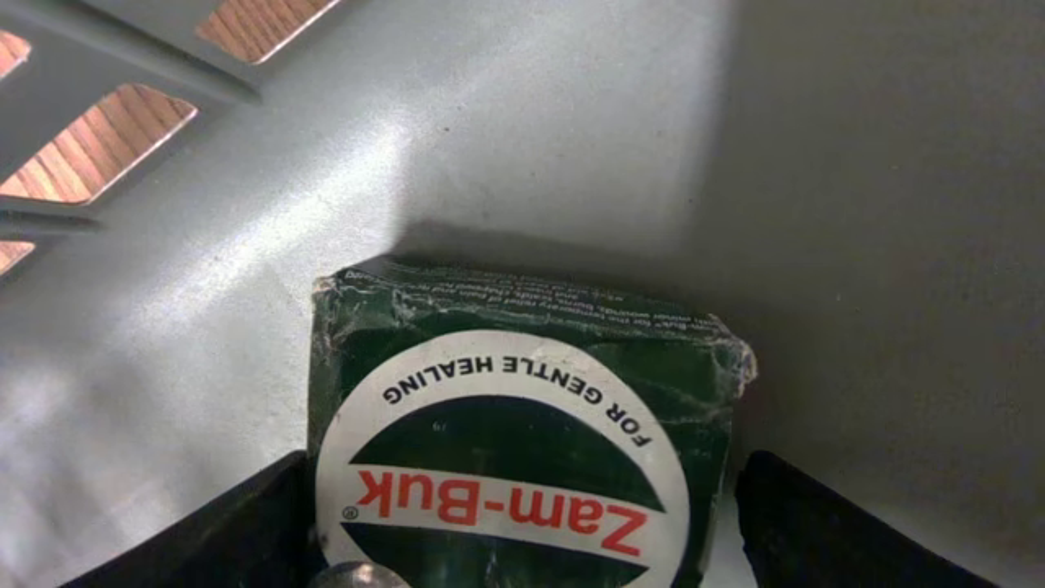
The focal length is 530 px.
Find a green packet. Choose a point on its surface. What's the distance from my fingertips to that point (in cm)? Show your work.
Where the fingertips would meet: at (520, 482), depth ~ 9.5 cm
Green packet: at (520, 397), depth ~ 7.3 cm
Forward = object depth - fingertip depth = 7.3 - 9.5 = -2.2 cm
Right of the fingertips ~ 0.0 cm
Down from the fingertips ~ -2.0 cm
Distance = sqrt(forward**2 + right**2 + down**2) = sqrt((-2.2)**2 + 0.0**2 + (-2.0)**2) = 3.0 cm
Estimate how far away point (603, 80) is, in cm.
9.7
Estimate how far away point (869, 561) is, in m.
0.060
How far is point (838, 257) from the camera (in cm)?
9.7
